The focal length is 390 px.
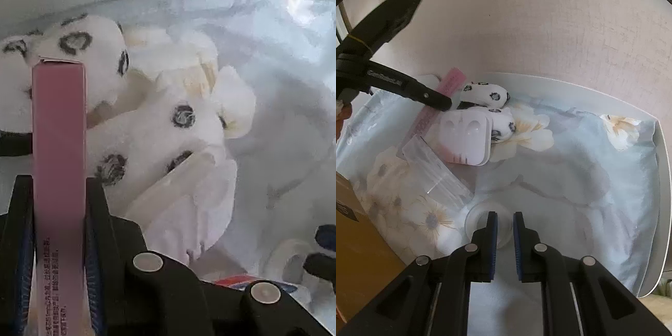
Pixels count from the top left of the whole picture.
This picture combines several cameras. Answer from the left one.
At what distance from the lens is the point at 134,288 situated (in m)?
0.081

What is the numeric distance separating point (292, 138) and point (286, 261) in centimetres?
6.7

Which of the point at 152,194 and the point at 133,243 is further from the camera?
the point at 152,194

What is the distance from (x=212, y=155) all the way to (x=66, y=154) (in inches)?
2.93

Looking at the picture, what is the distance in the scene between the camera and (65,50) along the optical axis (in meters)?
0.144

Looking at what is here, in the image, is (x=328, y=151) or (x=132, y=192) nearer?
(x=132, y=192)

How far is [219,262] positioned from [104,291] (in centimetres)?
10.9

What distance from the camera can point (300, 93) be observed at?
8.70 inches

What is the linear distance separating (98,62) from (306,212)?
0.142 meters

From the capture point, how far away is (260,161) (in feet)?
0.655

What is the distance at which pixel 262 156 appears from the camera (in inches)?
7.93

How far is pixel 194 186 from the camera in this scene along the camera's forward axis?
0.154 metres

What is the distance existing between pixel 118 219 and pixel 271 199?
0.120 meters

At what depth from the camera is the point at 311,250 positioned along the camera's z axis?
0.210 metres

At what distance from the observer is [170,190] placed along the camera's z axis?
15.0 centimetres

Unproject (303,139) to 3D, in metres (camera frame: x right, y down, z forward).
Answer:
(0.080, -0.014, 0.218)

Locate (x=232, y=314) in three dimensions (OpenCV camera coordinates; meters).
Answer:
(0.016, 0.032, 0.080)

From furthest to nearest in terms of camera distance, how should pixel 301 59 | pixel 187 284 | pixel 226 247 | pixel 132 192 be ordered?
1. pixel 301 59
2. pixel 226 247
3. pixel 132 192
4. pixel 187 284

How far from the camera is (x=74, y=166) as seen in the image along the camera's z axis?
0.322ft

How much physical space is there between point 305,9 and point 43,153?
8.04 inches

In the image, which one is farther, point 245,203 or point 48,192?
point 245,203

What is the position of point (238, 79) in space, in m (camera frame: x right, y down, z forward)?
(0.038, -0.045, 0.198)

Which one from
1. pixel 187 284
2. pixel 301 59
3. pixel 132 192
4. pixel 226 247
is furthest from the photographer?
pixel 301 59
